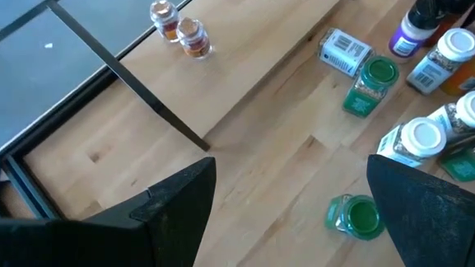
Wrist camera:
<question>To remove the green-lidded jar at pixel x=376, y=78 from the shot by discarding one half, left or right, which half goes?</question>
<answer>right</answer>
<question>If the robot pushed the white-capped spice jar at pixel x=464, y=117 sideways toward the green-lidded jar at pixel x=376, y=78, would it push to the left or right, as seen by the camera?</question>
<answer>left</answer>
